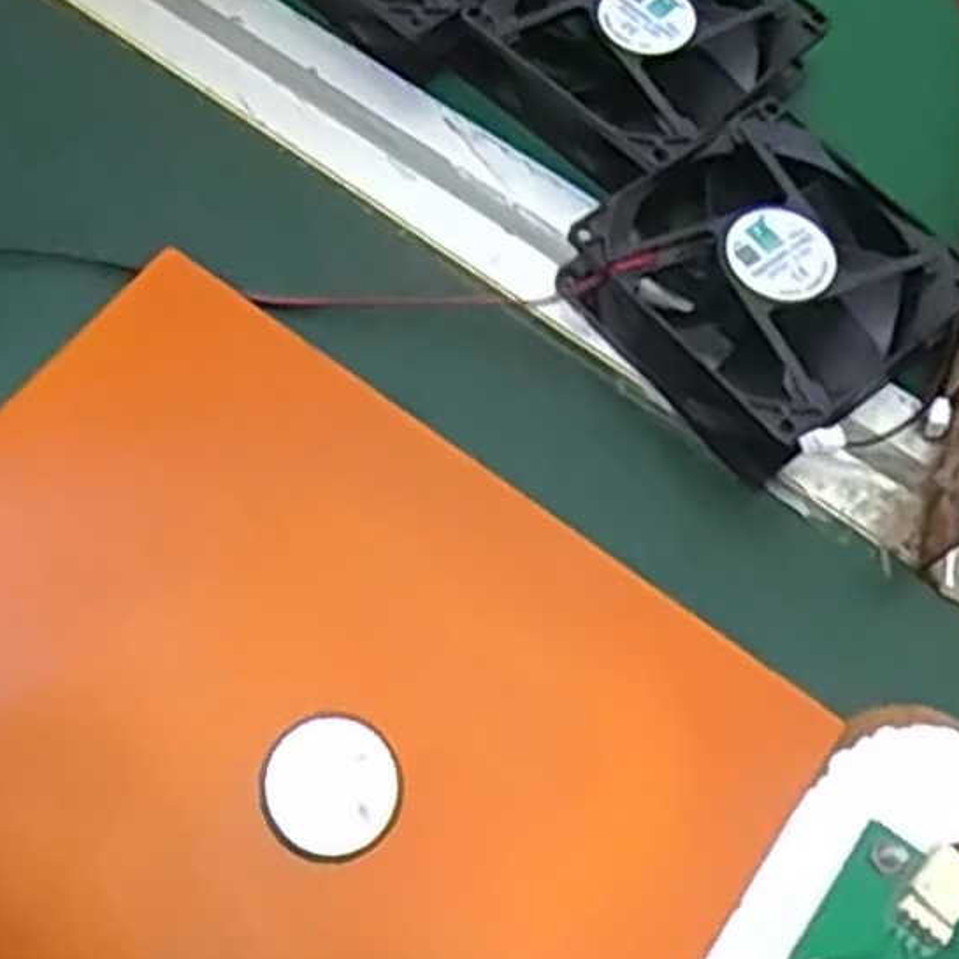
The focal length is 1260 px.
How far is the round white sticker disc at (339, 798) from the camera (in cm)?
27.0
